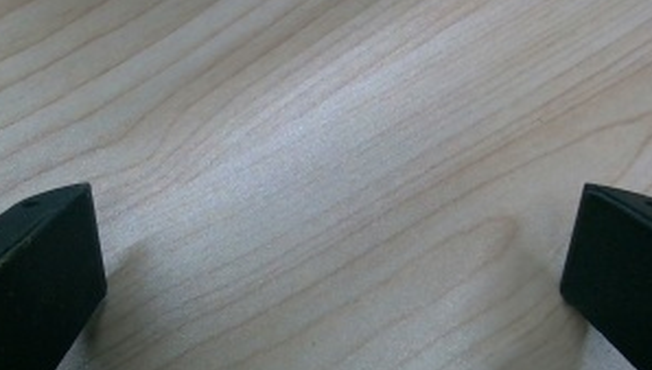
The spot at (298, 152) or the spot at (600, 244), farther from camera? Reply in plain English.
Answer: I'd go with the spot at (298, 152).
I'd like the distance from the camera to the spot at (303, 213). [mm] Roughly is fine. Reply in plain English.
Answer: Looks like 108 mm.
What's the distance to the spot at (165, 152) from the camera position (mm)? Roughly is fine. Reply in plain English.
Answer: Somewhere near 111 mm.
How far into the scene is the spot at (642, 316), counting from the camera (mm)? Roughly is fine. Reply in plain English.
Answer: It's roughly 75 mm from the lens.
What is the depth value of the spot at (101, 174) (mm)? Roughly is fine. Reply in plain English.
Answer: Roughly 108 mm.
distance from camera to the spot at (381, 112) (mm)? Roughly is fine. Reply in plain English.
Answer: It's roughly 121 mm from the lens.
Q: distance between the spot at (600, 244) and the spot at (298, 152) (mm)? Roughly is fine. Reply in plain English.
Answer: Around 65 mm, point to point.
